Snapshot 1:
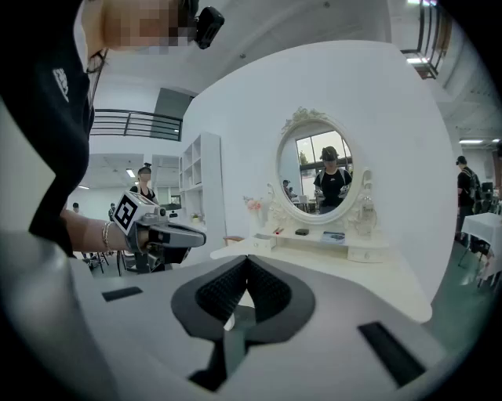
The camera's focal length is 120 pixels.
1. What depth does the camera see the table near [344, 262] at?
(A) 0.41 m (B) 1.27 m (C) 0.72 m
(A)
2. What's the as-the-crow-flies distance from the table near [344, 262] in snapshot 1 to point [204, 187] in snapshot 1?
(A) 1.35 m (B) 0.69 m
(A)
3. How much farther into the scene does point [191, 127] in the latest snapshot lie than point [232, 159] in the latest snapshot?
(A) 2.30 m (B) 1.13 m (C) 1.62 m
(B)
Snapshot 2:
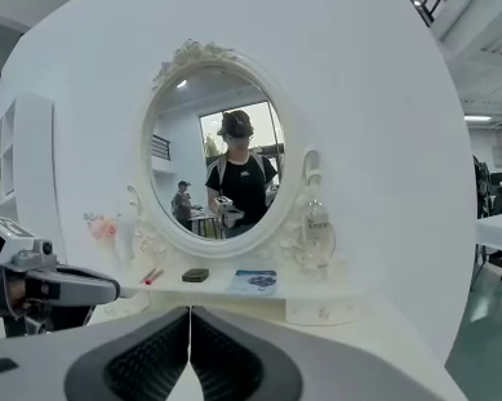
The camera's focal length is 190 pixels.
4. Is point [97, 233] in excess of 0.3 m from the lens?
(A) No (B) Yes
(B)
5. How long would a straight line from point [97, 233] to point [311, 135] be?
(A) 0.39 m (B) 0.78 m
(B)
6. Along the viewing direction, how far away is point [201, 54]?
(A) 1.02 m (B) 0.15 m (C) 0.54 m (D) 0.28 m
(C)
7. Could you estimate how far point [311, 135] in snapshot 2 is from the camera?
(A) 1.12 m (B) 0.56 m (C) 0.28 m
(B)
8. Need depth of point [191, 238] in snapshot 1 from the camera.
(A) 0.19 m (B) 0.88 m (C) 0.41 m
(A)
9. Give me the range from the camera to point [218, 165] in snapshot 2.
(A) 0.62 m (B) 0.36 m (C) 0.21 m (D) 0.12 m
(A)
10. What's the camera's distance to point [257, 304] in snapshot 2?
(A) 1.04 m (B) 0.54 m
(B)
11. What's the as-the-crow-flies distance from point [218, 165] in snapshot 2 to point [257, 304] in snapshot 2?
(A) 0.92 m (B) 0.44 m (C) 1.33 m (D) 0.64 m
(B)
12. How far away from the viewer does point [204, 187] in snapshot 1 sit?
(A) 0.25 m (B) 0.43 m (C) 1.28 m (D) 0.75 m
(C)
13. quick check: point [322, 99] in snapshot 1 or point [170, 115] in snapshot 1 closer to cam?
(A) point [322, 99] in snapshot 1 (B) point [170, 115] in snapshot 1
(A)
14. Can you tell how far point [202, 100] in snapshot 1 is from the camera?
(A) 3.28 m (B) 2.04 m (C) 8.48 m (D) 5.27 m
(B)
